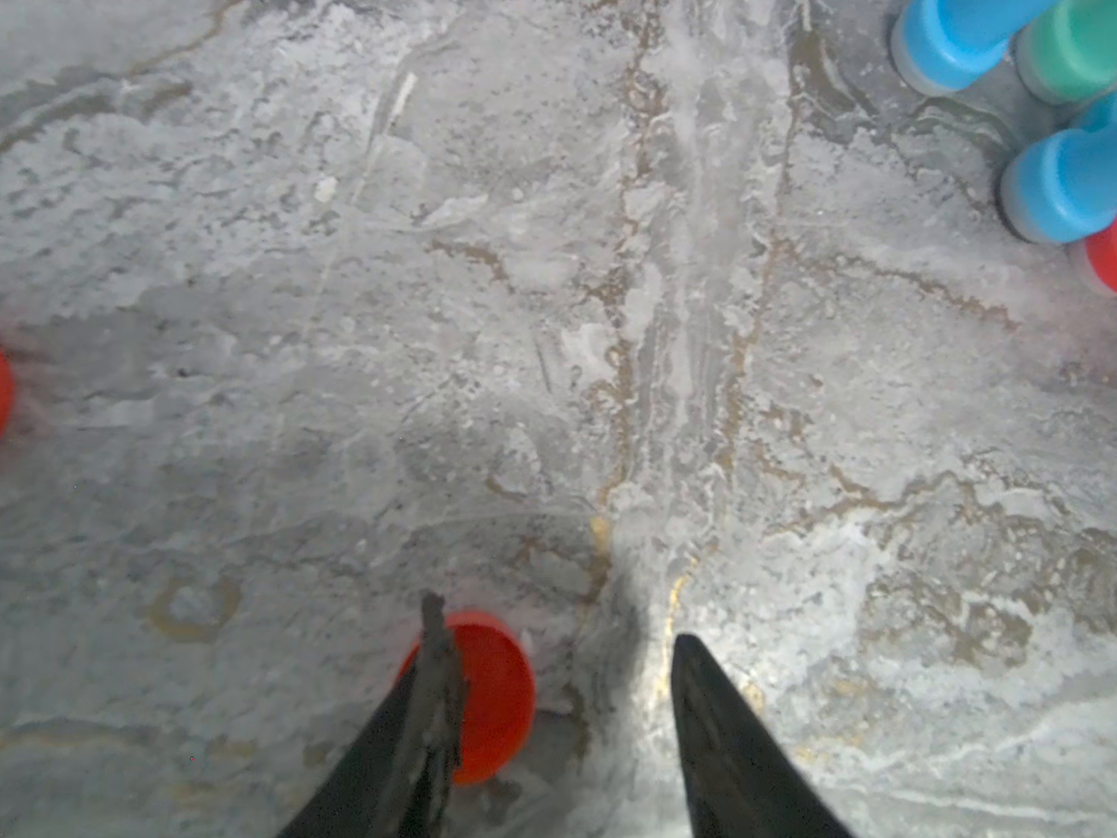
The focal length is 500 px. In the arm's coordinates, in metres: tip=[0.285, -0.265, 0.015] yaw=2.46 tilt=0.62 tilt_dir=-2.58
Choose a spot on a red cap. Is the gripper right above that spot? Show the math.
Red cap: pixel (492, 694)
Going straight down, the gripper lands at: (559, 650)
Error right in the image: about -0.014 m
Error up in the image: about -0.005 m
Image right, in the arm's axes = (cos(yaw), sin(yaw)) = (cos(2.46), sin(2.46)) = (-0.777, 0.630)
Image up, in the arm's axes = (-sin(yaw), cos(yaw)) = (-0.630, -0.777)
Move = error right * image right + error up * image up = -0.014 * (-0.777, 0.630) + (-0.005) * (-0.630, -0.777) = (0.014, -0.005) m
New position = tip + move = (0.285, -0.265) + (0.014, -0.005) = (0.299, -0.270) m
Distance to move = sqrt(0.014^2 + (-0.005)^2) = 0.015 m
Lined up (within 0.02 m)? 0.015 < 0.02, so yes
